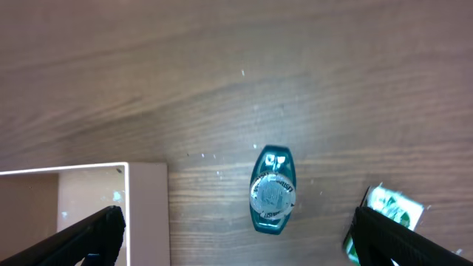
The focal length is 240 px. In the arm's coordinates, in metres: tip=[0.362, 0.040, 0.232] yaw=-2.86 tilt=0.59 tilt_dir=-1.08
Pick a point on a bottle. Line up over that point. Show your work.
Bottle: pixel (273, 176)
Going straight down, the gripper lands at: (248, 198)
Offset right in the picture ≈ 0.017 m
Offset up in the picture ≈ 0.015 m
Picture right, in the arm's axes = (cos(yaw), sin(yaw)) = (cos(-2.86), sin(-2.86)) = (-0.961, -0.278)
Picture up, in the arm's axes = (-sin(yaw), cos(yaw)) = (0.278, -0.961)
Move = offset right · picture right + offset up · picture up = 0.017 · (-0.961, -0.278) + 0.015 · (0.278, -0.961) = (-0.012, -0.019) m
New position = tip + move = (0.362, 0.040) + (-0.012, -0.019) = (0.350, 0.021) m
Distance to move = √((-0.012)² + (-0.019)²) = 0.022 m
Lined up before moving (within 0.02 m)? 0.022 ≥ 0.02, so no
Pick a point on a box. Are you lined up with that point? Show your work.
Box: pixel (53, 196)
Going straight down, the gripper lands at: (248, 198)
Offset right in the picture ≈ -0.316 m
Offset up in the picture ≈ -0.026 m
Picture right, in the arm's axes = (cos(yaw), sin(yaw)) = (cos(-2.86), sin(-2.86)) = (-0.961, -0.278)
Picture up, in the arm's axes = (-sin(yaw), cos(yaw)) = (0.278, -0.961)
Move = offset right · picture right + offset up · picture up = -0.316 · (-0.961, -0.278) + (-0.026) · (0.278, -0.961) = (0.296, 0.113) m
New position = tip + move = (0.362, 0.040) + (0.296, 0.113) = (0.658, 0.153) m
Distance to move = √(0.296² + 0.113²) = 0.317 m
Lined up (within 0.02 m)? 0.317 ≥ 0.02, so no
